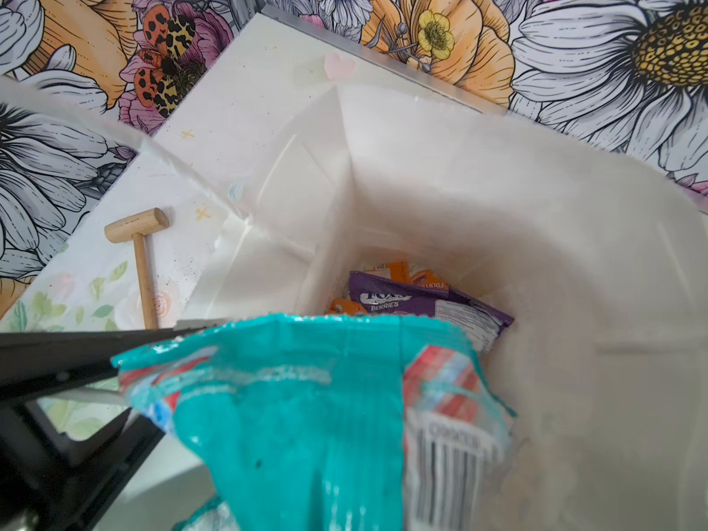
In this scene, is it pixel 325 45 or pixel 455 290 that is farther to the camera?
pixel 325 45

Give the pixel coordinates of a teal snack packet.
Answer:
[307, 414]

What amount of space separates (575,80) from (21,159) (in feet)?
2.384

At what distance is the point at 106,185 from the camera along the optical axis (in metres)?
0.508

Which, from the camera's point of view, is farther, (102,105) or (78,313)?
(102,105)

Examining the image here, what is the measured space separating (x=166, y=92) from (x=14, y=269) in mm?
346

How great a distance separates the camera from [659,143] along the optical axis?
39.0 cm

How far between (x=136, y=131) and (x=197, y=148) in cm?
13.5

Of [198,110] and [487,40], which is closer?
[487,40]

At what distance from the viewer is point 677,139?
1.232 feet

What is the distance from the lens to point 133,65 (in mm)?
471

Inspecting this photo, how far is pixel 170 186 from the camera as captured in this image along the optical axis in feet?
1.484

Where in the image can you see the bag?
(537,207)

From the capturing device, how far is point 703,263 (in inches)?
3.84

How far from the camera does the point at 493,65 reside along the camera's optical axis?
1.417ft

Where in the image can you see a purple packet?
(422,303)

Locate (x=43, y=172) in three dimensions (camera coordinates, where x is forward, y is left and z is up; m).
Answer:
(0.428, 0.436, 0.122)

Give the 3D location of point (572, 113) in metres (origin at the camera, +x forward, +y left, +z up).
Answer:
(0.422, -0.303, 0.195)

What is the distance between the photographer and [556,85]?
0.406 metres

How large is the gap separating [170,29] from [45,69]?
0.185m
